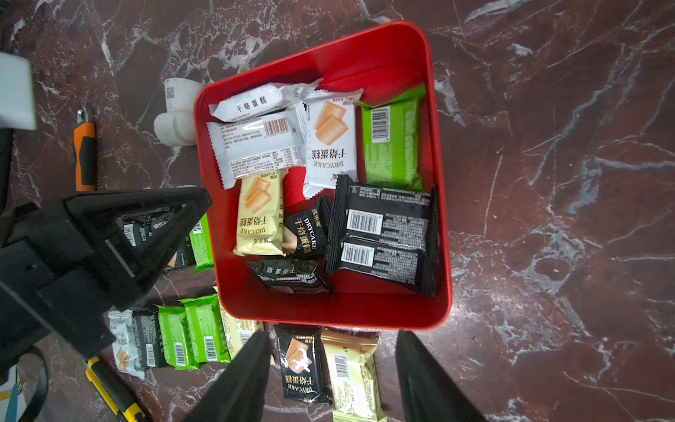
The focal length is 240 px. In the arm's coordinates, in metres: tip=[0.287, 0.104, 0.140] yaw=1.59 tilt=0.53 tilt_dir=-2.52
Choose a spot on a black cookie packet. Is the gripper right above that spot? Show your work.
Black cookie packet: pixel (383, 236)
Going straight down, the gripper lands at: (373, 268)
Offset right in the image ≈ 0.007 m
Offset up in the image ≈ 0.026 m
Image right, in the arm's axes = (cos(yaw), sin(yaw)) = (cos(1.59), sin(1.59)) = (-0.019, 1.000)
Image up, in the arm's axes = (-sin(yaw), cos(yaw)) = (-1.000, -0.019)
Move = offset right × image right + offset up × image up = 0.007 × (-0.019, 1.000) + 0.026 × (-1.000, -0.019) = (-0.026, 0.007) m
Target = tip + move = (0.287, 0.104) + (-0.026, 0.007) = (0.261, 0.111) m
Distance to move = √((-0.026)² + 0.007²) = 0.027 m
Lined up (within 0.02 m)? 0.027 ≥ 0.02, so no
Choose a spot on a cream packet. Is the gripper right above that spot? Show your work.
Cream packet: pixel (329, 107)
Going straight down, the gripper lands at: (373, 268)
Offset right in the image ≈ -0.041 m
Offset up in the image ≈ 0.127 m
Image right, in the arm's axes = (cos(yaw), sin(yaw)) = (cos(1.59), sin(1.59)) = (-0.019, 1.000)
Image up, in the arm's axes = (-sin(yaw), cos(yaw)) = (-1.000, -0.019)
Move = offset right × image right + offset up × image up = -0.041 × (-0.019, 1.000) + 0.127 × (-1.000, -0.019) = (-0.126, -0.043) m
Target = tip + move = (0.287, 0.104) + (-0.126, -0.043) = (0.161, 0.061) m
Distance to move = √((-0.126)² + (-0.043)²) = 0.133 m
Lined up (within 0.02 m)? 0.133 ≥ 0.02, so no
